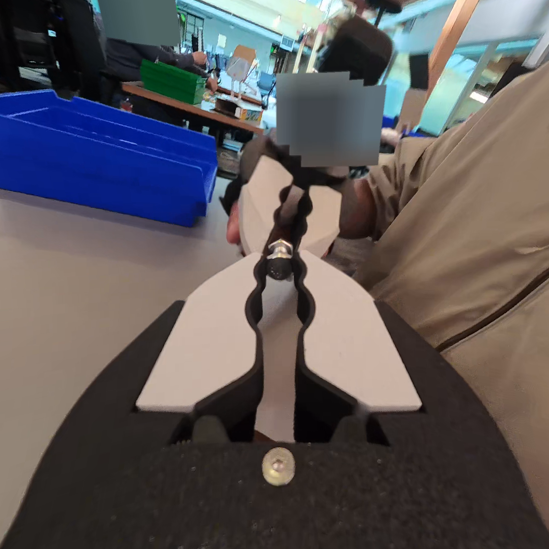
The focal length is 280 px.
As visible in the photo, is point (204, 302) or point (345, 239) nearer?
point (204, 302)

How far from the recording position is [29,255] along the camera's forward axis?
30.9 centimetres

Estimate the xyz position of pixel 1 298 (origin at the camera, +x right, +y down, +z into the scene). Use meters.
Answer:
(-0.247, 0.022, 0.258)

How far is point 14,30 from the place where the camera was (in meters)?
2.525

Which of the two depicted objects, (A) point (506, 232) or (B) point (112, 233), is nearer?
(A) point (506, 232)

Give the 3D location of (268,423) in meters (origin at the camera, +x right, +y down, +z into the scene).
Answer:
(-0.004, 0.124, 0.230)

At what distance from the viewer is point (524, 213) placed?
251 mm

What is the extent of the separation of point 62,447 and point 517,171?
382 millimetres

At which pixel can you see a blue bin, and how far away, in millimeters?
(97, 159), 368 millimeters

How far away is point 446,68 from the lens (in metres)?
4.338

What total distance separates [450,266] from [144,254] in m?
0.369

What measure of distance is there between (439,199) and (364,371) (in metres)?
0.354

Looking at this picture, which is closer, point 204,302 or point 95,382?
point 95,382

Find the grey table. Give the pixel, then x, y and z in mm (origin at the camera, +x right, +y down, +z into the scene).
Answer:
(61, 302), at (-204, 26, 272)

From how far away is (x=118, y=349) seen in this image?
9.75 inches

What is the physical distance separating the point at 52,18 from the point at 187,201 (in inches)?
156.83

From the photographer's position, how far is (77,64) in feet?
5.711

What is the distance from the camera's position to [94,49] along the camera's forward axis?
5.920 ft

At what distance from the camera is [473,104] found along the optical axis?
4.242 meters
